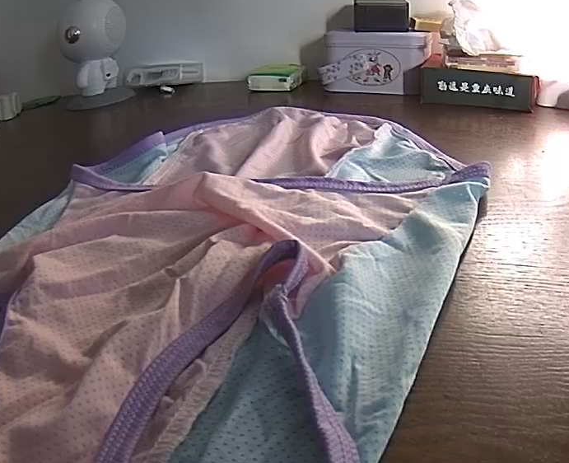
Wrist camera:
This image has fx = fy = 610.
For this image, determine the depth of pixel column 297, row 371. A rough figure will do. 0.20m
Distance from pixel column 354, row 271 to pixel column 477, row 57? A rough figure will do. 0.38m
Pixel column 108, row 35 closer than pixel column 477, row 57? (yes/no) No
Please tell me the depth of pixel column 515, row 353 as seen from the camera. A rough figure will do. 0.21m
